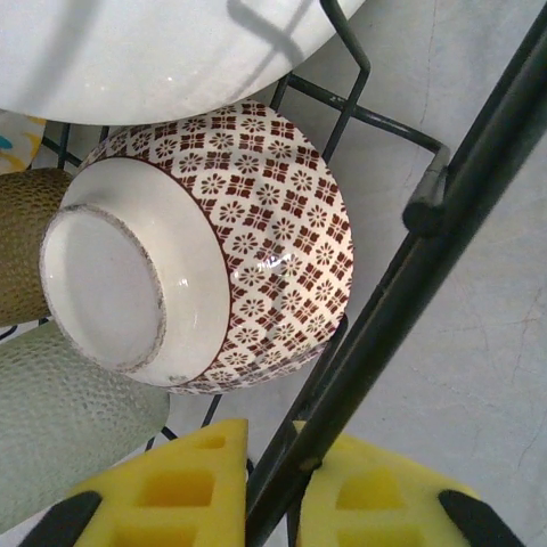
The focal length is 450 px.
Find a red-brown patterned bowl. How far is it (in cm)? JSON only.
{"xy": [196, 251], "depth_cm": 12.4}
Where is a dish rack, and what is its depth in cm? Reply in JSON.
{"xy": [460, 187], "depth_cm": 5.0}
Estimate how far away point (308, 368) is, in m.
0.21
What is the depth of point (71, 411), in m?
0.19
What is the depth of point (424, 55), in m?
0.15
